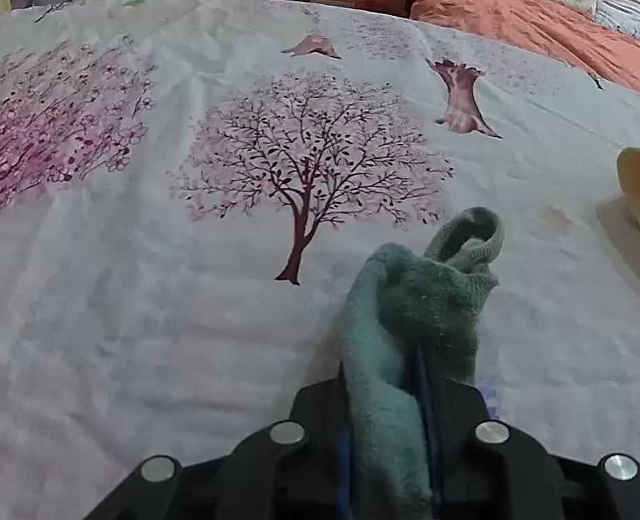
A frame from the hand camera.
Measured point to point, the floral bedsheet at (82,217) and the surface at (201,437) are four inches apart.
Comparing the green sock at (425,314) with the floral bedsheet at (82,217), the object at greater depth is the floral bedsheet.
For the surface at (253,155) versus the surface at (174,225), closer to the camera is the surface at (174,225).
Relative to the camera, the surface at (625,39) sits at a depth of fifty-three inches.
